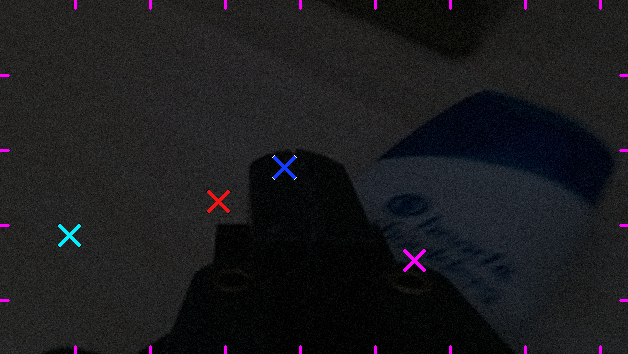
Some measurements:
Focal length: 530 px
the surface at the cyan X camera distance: 0.17 meters.
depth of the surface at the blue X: 0.10 meters.
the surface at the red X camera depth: 0.17 meters.
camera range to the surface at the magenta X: 0.13 meters.
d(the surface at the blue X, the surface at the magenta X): 0.05 meters.
